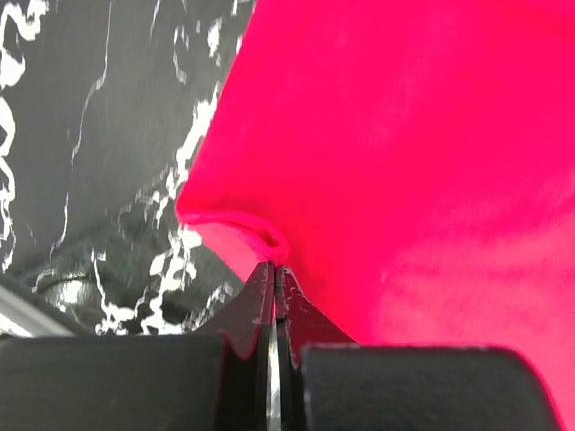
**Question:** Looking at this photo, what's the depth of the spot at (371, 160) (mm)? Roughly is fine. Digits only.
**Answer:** 189

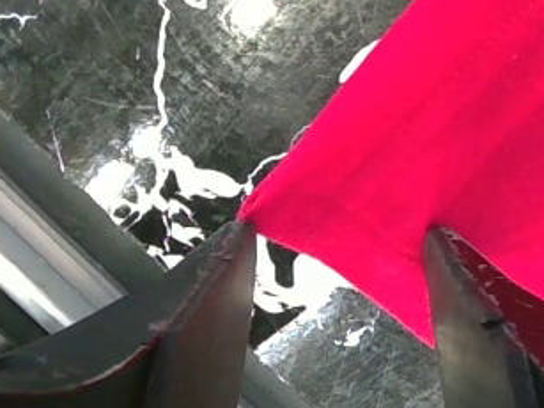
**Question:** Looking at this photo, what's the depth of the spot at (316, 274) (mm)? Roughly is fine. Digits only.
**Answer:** 167

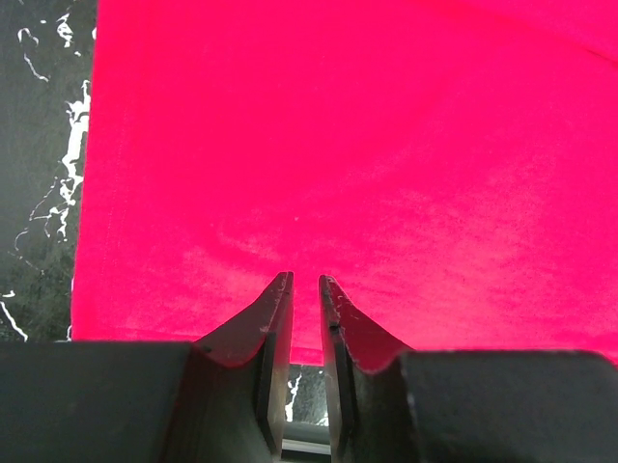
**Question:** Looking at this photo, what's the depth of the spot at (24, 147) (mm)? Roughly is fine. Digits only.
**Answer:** 191

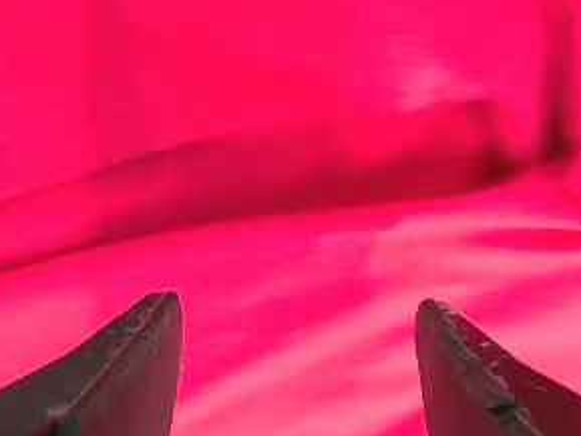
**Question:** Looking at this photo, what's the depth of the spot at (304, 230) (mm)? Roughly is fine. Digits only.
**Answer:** 171

